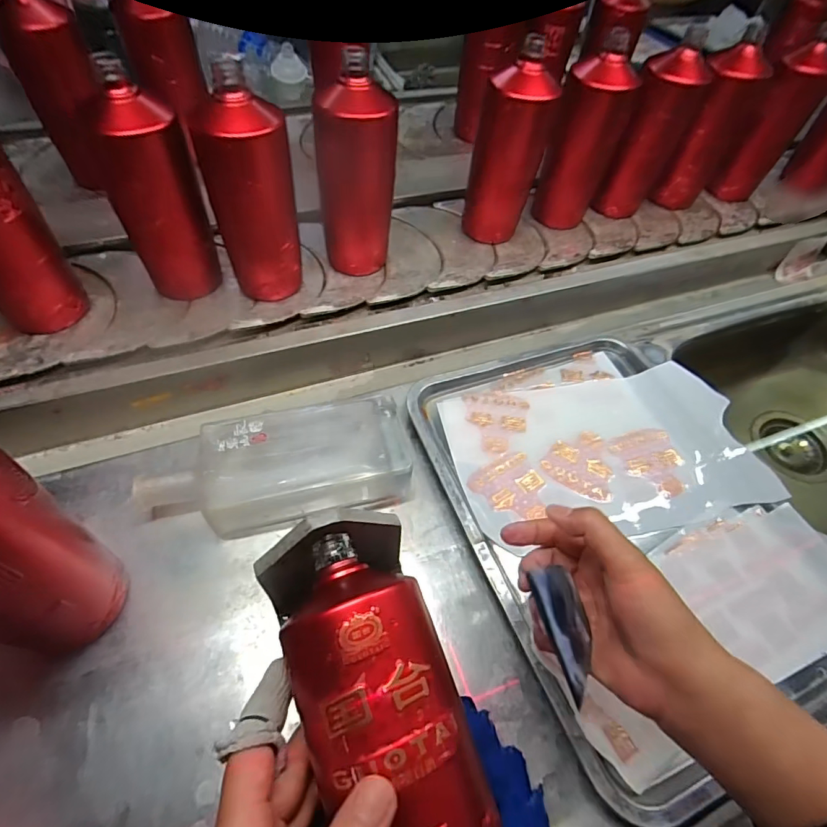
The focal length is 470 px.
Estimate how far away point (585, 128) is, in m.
0.566
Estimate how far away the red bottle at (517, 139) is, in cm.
56.9
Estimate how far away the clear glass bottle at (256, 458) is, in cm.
41.1
